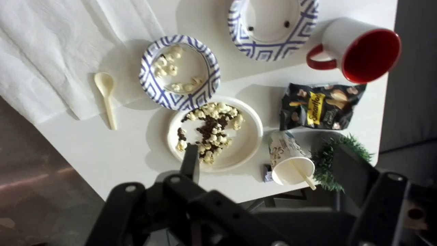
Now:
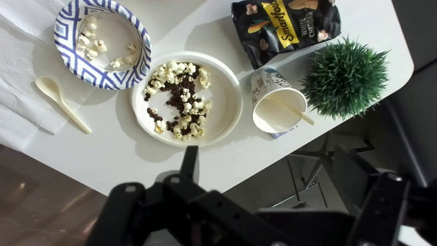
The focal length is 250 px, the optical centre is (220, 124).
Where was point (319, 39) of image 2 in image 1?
[333, 128]
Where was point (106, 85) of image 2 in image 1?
[162, 102]
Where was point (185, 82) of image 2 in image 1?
[221, 119]
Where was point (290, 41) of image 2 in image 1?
[313, 121]
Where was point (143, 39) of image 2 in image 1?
[213, 81]
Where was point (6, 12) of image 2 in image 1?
[107, 14]
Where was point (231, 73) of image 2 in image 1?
[261, 126]
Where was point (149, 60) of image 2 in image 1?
[209, 97]
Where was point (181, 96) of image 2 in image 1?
[214, 129]
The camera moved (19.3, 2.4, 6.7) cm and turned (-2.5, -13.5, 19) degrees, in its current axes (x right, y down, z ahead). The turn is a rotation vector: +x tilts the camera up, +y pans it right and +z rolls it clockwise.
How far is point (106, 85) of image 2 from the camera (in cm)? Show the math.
Match in image 1: (162, 102)
Lens distortion: small
Without the rotation = (162, 102) rotated by (2.5, 13.5, -19) degrees = (215, 102)
Parallax in x = 215 − 106 = 109 px
Pixels from centre = 215 − 220 = -5 px
Depth = (focal length × move right − pixels from centre × move ahead) / parallax = (250 × 19.3 − (-5) × 6.7) / 109 = (4825 − (-33.5)) / 109 = 4858.5 / 109 = 44.6 cm
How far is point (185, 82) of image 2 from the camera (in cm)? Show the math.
Match in image 1: (221, 119)
Lens distortion: small
Without the rotation = (221, 119) rotated by (2.5, 13.5, -19) degrees = (276, 98)
Parallax in x = 276 − 185 = 91 px
Pixels from centre = 276 − 220 = 56 px
Depth = (focal length × move right − pixels from centre × move ahead) / parallax = (250 × 19.3 − 56 × 6.7) / 91 = (4825 − 375.2) / 91 = 4449.8 / 91 = 48.9 cm
